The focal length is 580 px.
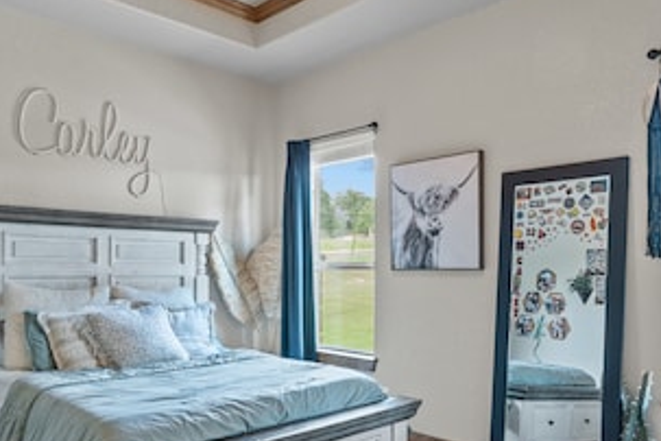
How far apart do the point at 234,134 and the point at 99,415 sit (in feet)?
10.1

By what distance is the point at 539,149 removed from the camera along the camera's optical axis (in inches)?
130

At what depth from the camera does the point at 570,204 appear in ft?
10.2

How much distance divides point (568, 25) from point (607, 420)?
215 centimetres

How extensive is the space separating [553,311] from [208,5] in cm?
305

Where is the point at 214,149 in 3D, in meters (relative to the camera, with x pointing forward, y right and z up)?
(4.81, -0.90, 0.54)

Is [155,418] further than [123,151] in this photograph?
No

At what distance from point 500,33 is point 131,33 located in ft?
8.14

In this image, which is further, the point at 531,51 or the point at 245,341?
the point at 245,341

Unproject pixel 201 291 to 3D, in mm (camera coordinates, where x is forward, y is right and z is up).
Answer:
(4533, -967, -565)

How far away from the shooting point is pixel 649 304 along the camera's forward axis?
2.78 meters

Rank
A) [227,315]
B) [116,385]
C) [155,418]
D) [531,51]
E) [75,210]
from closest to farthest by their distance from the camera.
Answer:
1. [155,418]
2. [116,385]
3. [531,51]
4. [75,210]
5. [227,315]

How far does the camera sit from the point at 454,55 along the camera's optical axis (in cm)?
380

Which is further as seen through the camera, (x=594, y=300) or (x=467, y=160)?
(x=467, y=160)

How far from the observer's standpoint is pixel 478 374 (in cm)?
348

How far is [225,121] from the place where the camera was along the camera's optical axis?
489 cm

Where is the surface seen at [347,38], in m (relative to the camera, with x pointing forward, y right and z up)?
(4.19, 0.15, 1.25)

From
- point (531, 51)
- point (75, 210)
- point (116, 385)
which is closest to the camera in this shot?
point (116, 385)

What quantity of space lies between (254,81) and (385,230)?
185cm

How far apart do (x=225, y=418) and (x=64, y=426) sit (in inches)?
25.0

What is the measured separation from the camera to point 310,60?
462 cm

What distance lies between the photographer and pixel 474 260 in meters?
3.56

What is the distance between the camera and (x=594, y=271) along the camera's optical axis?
9.78ft
